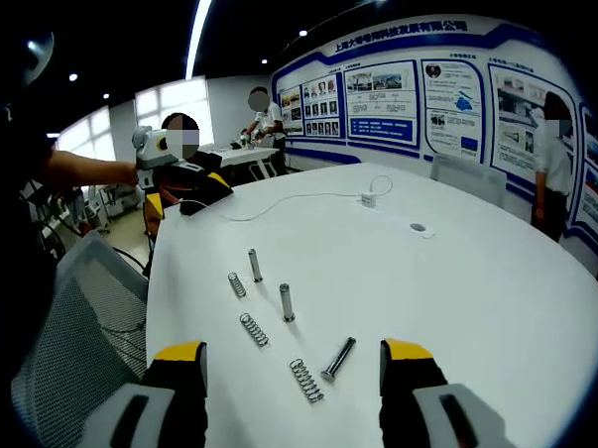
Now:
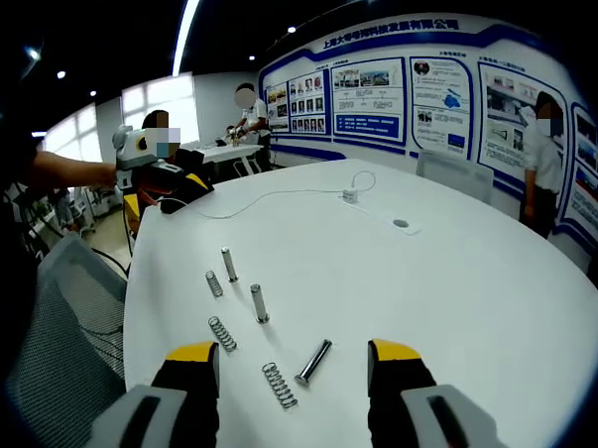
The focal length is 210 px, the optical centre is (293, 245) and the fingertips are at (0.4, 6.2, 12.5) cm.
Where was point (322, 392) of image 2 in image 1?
[346, 388]
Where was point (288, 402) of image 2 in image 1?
[314, 397]
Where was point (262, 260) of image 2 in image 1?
[285, 261]
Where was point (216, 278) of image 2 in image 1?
[239, 279]
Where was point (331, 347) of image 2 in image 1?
[354, 344]
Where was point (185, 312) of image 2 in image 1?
[210, 311]
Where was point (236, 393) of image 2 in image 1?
[267, 388]
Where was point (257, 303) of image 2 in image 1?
[284, 302]
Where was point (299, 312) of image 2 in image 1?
[324, 311]
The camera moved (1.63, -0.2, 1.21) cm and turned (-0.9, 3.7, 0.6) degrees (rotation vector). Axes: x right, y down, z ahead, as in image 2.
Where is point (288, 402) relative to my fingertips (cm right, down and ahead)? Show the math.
Match in image 1: (314, 397)
Lens distortion: too large to triangulate
Depth ≈ 16.0 cm
Right of the camera ≈ -0.6 cm
Down from the camera ≈ 15.2 cm
From the fingertips = (right, down, depth) - fingertips = (-0.6, 15.2, 16.0) - (0.4, 6.2, 12.5) = (-1.0, 9.0, 3.5) cm
Would the fingertips close on that exact spot? no
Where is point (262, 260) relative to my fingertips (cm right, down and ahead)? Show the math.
Match in image 1: (285, 261)
Lens distortion: small
Without the rotation = (285, 261) rotated by (0.9, -3.7, -0.6) degrees = (272, 258)
Parallax in x = 272 - 262 = 10 px
Pixels from centre = 272 - 293 = -21 px
Depth = (focal length * move right - pixels from centre * move ahead) / parallax = (210 * 1.63 - (-21) * 1.21) / 10 = (342.3 - (-25.41)) / 10 = 367.71 / 10 = 36.8 cm
Right of the camera ≈ -5.6 cm
Down from the camera ≈ 2.6 cm
From the fingertips = (right, down, depth) - fingertips = (-5.6, 2.6, 36.8) - (0.4, 6.2, 12.5) = (-6.0, -3.6, 24.3) cm
Would the fingertips close on that exact spot? no
